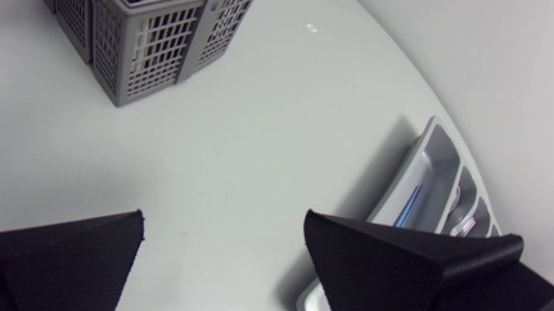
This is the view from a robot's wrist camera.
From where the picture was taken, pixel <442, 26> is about 522 millimetres away.
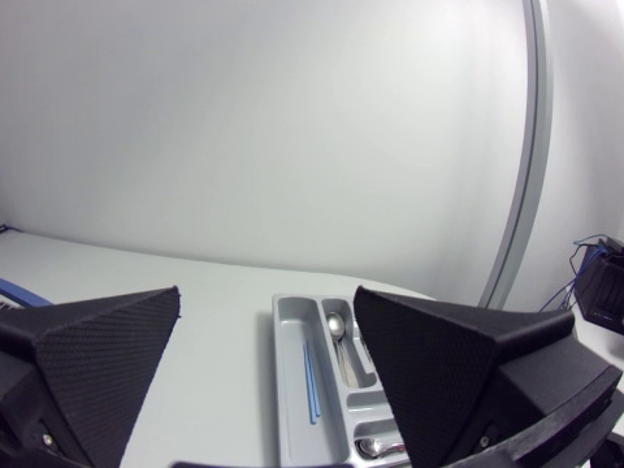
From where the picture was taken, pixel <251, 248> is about 780 millimetres away.
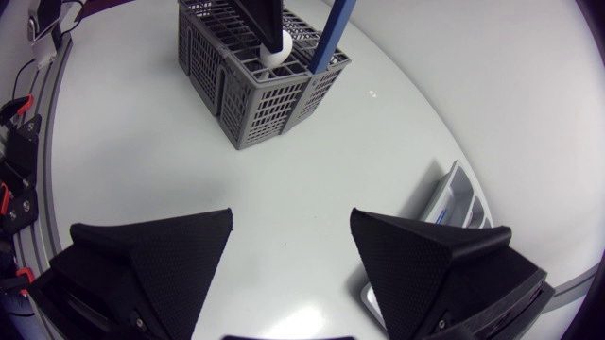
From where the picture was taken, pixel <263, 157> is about 276 millimetres away.
